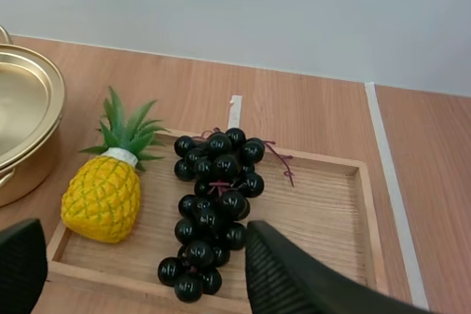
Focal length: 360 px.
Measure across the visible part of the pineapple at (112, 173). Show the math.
Real span ≈ 12.6 cm
Edge pixels: (87, 237), (140, 106)
Span in pixels = √((140 − 87)² + (237 − 106)²) = 141 px
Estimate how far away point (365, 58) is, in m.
0.433
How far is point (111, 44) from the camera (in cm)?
48.8
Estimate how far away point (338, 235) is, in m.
0.314
